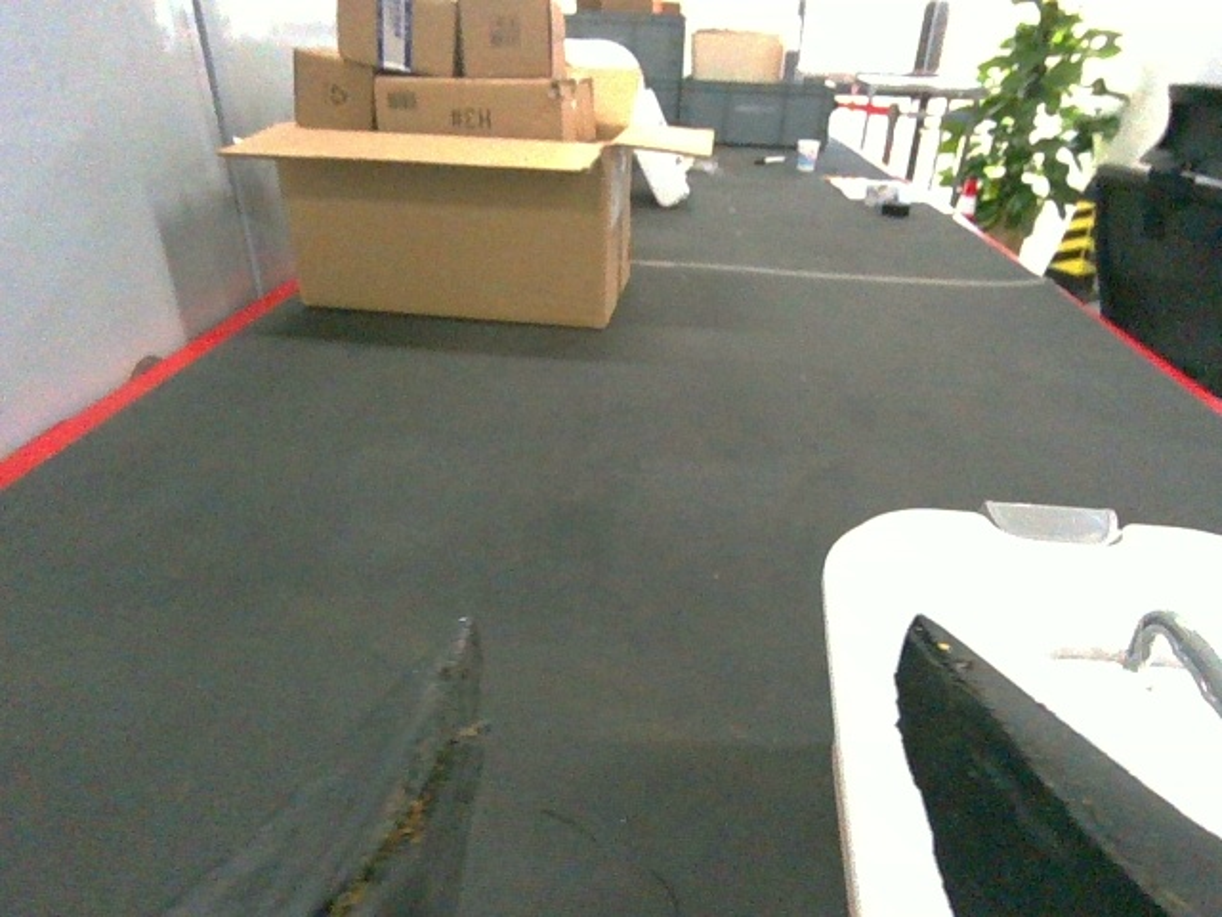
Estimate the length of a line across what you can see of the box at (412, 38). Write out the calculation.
Physical size: about 15.3 cm
Opposite edges: (338, 38), (457, 38)
Size in the image = 457 - 338 = 119 px
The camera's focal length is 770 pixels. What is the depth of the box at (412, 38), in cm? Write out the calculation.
Distance = focal length * physical size / size in the image = 770 * 15.3 / 119 = 99.0 cm
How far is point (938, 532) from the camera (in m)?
0.39
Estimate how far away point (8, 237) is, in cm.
75.6
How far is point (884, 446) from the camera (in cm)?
82.7
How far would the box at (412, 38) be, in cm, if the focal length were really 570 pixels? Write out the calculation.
Distance = focal length * physical size / size in the image = 570 * 15.3 / 119 = 73.3 cm
